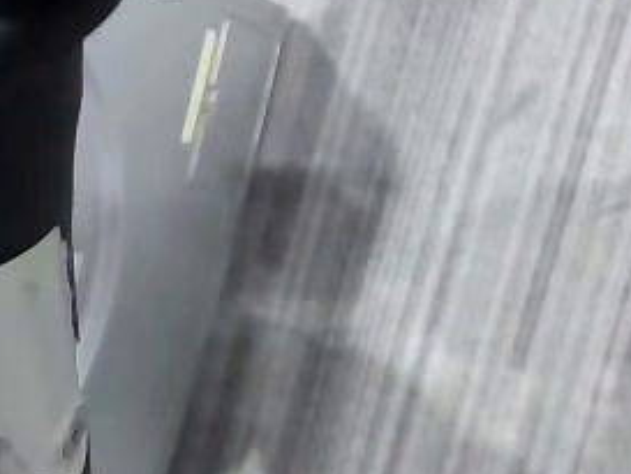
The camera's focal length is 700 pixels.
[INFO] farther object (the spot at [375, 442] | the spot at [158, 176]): the spot at [375, 442]
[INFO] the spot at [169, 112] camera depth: 50.5 centimetres
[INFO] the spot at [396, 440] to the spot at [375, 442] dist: 1.9 centimetres
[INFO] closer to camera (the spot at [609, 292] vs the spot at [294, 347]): the spot at [609, 292]
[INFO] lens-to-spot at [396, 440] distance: 63.7 centimetres
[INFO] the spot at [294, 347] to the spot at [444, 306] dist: 14.4 centimetres
